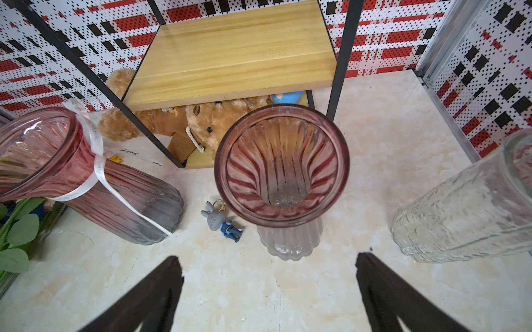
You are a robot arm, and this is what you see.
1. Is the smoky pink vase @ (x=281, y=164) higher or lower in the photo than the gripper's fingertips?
Higher.
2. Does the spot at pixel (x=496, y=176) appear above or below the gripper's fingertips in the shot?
Above.
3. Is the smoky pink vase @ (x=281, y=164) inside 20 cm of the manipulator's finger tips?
Yes.
